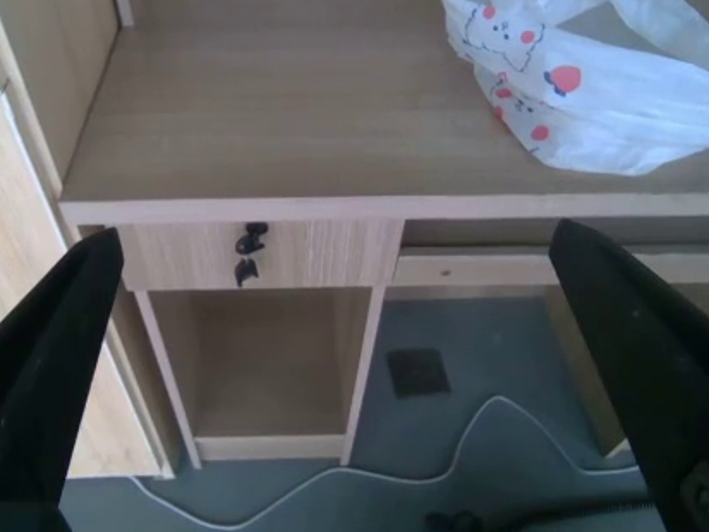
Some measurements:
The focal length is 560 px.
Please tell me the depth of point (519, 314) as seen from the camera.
It's 129.4 cm away.
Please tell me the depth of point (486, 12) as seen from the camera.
It's 53.7 cm away.
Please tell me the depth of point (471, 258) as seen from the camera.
It's 61.3 cm away.
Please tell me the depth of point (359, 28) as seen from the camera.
It's 70.7 cm away.
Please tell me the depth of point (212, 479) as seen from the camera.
It's 101.6 cm away.
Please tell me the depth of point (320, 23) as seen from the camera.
It's 70.6 cm away.
